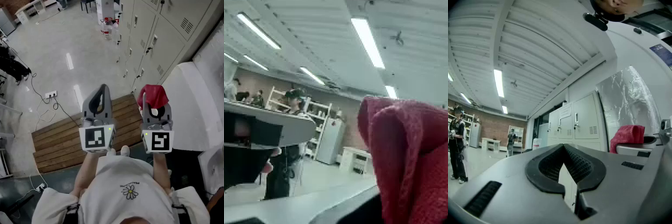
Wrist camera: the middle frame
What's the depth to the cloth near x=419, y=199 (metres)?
0.06 metres
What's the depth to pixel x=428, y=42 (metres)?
1.97 metres
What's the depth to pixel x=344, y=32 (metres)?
2.68 metres
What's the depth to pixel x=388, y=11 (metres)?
1.78 metres
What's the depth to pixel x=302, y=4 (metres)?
2.43 metres
